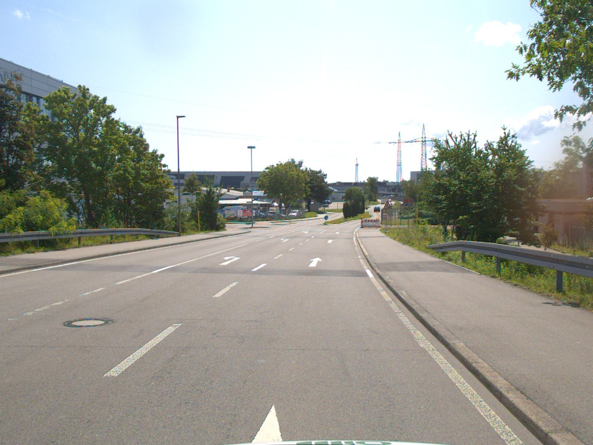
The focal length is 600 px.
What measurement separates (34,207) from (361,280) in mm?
15398

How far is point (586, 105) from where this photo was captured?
1275cm

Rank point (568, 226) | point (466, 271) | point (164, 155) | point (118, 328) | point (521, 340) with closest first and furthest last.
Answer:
point (521, 340), point (118, 328), point (466, 271), point (164, 155), point (568, 226)

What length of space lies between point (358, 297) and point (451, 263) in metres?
7.45

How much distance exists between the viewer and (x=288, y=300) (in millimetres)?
11365

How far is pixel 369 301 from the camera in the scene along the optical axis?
1112 centimetres

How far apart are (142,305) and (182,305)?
693mm

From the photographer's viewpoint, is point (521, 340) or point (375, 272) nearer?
point (521, 340)

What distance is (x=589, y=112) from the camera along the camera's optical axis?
13027mm

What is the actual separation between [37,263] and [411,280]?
11.2 meters

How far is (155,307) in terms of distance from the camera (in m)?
10.2

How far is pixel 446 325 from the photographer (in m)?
8.10

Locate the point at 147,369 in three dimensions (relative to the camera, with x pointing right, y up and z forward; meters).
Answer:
(-1.48, -1.40, 6.02)

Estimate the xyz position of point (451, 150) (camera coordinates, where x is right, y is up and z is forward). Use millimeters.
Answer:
(9865, 4349, 37661)

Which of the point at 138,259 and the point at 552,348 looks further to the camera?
the point at 138,259

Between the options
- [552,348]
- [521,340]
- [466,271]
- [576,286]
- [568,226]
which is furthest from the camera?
[568,226]

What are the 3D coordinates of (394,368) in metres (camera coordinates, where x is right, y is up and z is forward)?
(1.01, -1.44, 6.16)

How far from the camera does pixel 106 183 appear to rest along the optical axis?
34424 millimetres

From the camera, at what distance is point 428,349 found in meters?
7.05

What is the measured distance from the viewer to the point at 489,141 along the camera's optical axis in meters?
38.5

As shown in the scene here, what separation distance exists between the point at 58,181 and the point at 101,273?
18.8 meters

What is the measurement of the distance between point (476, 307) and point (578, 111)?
6.37m

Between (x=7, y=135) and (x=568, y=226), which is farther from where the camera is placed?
(x=568, y=226)
